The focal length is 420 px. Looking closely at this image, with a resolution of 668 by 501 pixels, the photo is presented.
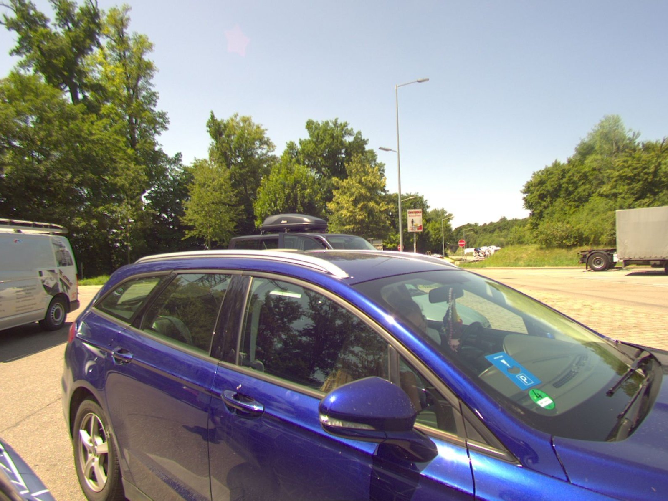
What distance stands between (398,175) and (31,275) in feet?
73.0

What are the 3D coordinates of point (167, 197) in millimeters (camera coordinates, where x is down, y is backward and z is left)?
(-4751, -38231, 15209)

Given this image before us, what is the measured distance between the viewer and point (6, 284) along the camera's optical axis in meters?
6.98

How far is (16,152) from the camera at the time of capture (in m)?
24.3

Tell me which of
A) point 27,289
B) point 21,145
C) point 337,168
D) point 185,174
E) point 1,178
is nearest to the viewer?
point 27,289

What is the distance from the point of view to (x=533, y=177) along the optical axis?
4998 cm

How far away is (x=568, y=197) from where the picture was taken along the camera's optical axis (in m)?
44.4

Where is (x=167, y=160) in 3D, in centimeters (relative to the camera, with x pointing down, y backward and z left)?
(-911, -4326, 1723)

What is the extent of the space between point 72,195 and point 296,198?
623 inches

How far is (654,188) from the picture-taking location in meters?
34.4

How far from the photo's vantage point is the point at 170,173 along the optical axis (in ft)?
128

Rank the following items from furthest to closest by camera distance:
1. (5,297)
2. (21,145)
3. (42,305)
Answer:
1. (21,145)
2. (42,305)
3. (5,297)

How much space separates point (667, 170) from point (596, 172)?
1213 centimetres

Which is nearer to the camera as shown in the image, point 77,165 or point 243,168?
point 77,165

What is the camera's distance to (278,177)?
3547 centimetres

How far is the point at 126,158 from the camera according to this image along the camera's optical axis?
3148cm

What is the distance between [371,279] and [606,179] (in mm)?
52038

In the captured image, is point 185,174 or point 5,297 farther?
point 185,174

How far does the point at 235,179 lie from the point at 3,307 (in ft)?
131

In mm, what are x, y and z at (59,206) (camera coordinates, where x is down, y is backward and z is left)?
(-2832, -27576, 18107)

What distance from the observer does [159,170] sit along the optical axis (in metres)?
40.3

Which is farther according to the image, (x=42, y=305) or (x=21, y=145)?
(x=21, y=145)

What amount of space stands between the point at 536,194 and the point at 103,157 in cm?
4276
